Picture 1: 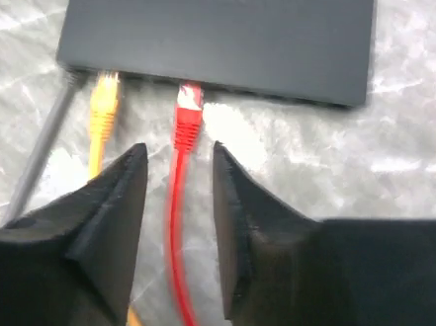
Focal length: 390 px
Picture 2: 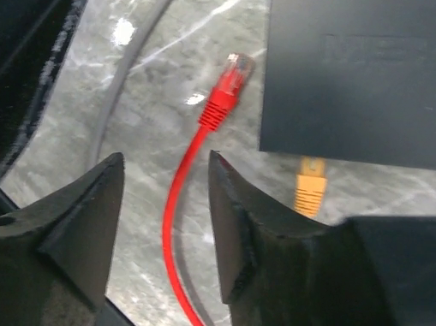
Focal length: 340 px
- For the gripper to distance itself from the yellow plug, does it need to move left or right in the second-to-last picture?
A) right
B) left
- A) right
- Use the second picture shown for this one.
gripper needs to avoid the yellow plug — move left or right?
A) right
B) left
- B) left
